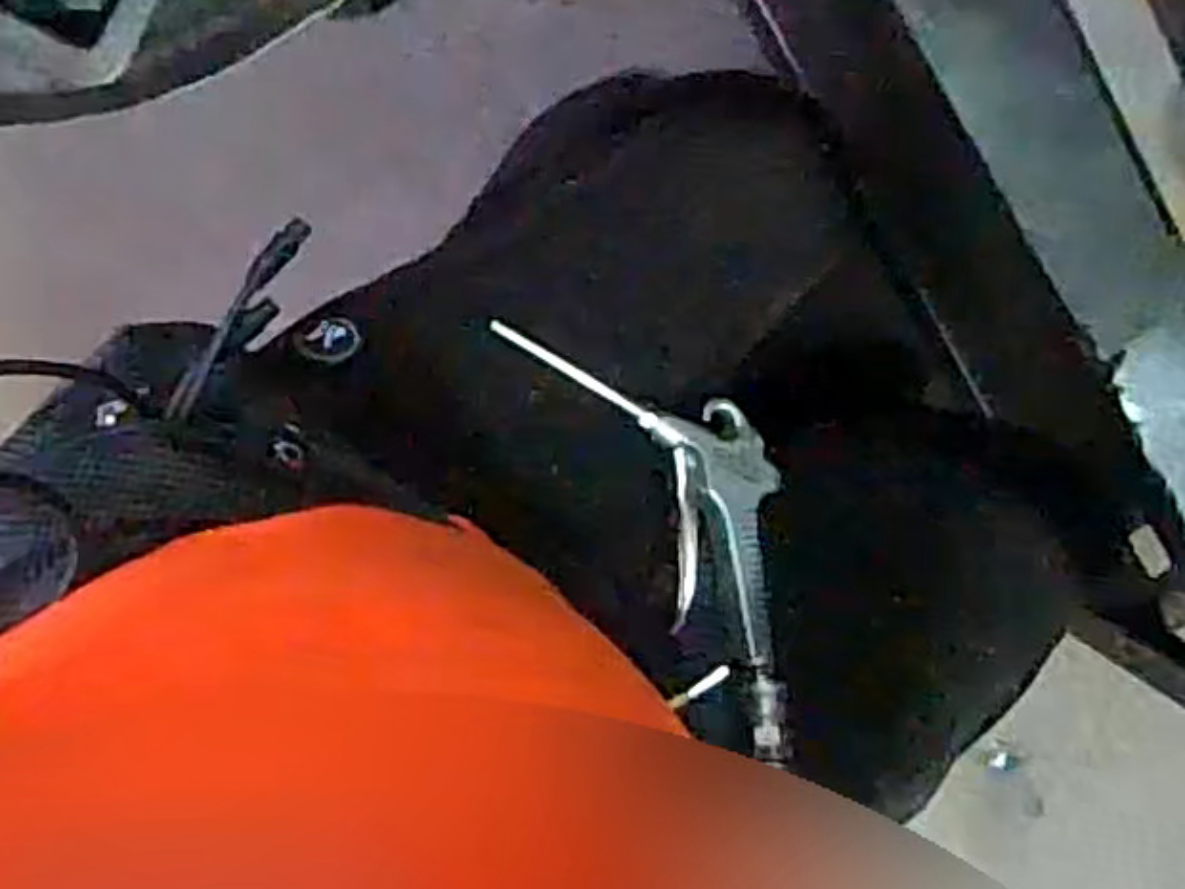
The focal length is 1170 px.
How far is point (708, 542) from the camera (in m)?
0.541
